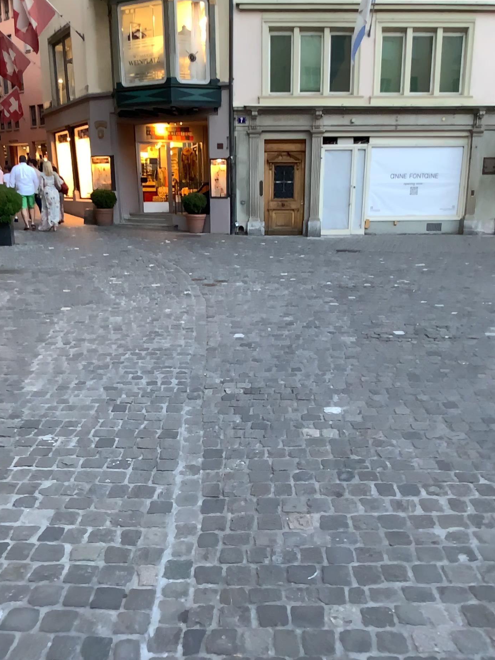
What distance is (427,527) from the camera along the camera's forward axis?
2.12m

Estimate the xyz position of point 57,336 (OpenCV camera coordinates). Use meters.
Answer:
(-1.57, 0.05, 4.65)

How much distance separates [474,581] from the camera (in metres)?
1.83

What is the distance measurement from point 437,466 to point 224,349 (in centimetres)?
217

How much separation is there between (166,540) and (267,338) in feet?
8.98

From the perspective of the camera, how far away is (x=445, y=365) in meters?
3.99

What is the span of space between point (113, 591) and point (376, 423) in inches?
66.9

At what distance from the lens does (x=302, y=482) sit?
2473 mm

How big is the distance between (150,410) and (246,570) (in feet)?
4.90

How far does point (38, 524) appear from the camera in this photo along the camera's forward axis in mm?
2160

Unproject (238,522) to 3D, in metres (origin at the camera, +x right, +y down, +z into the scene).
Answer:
(-0.04, 0.75, 2.20)

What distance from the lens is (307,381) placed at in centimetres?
372

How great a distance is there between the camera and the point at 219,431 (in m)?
3.00

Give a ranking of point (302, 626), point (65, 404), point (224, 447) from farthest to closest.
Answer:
point (65, 404) > point (224, 447) > point (302, 626)

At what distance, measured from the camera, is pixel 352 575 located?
188 centimetres

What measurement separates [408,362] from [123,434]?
214 cm

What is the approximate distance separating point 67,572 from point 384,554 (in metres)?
1.08

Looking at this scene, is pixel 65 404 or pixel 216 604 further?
pixel 65 404

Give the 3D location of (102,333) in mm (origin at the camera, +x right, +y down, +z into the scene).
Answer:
(-1222, 28, 4753)

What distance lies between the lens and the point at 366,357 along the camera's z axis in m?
4.20

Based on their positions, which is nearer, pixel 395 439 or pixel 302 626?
pixel 302 626

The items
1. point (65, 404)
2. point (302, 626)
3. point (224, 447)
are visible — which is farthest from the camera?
point (65, 404)
